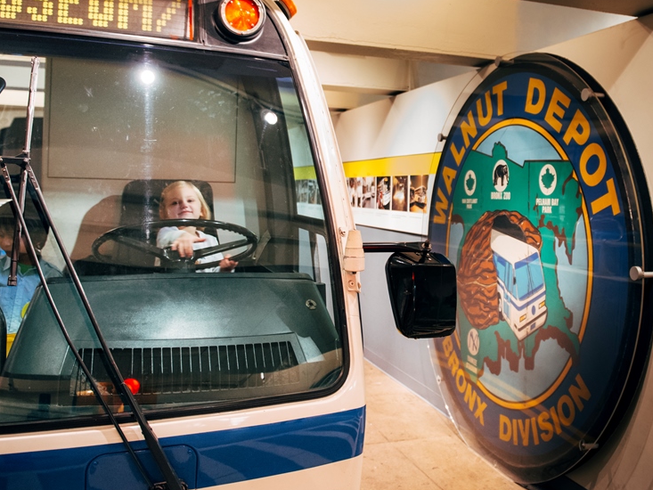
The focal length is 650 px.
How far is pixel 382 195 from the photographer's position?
603 centimetres

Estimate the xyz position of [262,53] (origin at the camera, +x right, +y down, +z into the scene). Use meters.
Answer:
(-0.18, -0.53, 1.78)

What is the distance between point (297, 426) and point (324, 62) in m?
4.68

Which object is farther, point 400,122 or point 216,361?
point 400,122

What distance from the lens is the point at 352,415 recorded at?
1600 mm

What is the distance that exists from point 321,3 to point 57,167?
2.85 metres

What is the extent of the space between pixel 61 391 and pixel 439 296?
0.91 metres

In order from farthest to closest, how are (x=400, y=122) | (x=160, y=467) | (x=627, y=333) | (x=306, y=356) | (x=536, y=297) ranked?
(x=400, y=122) → (x=536, y=297) → (x=627, y=333) → (x=306, y=356) → (x=160, y=467)

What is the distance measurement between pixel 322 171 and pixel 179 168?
0.39 meters

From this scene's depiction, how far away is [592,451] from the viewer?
3181 mm

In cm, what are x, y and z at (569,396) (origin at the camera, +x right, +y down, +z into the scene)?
(125, 78, 327)

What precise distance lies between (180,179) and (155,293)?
33 cm

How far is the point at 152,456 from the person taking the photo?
1.40 meters

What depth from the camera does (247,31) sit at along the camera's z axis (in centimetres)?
174

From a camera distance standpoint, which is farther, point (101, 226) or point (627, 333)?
point (627, 333)

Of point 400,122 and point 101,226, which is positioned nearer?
point 101,226

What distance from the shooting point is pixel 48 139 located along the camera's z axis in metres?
1.69

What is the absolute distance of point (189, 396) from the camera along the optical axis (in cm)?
150

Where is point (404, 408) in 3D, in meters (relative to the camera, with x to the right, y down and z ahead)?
(0.61, 1.29, 5.09)

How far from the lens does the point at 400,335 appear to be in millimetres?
5628

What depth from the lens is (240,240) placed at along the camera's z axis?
1.84 metres

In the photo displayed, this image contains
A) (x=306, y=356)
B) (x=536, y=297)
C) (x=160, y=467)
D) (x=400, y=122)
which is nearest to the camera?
(x=160, y=467)

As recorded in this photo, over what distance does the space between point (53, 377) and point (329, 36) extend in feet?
10.5
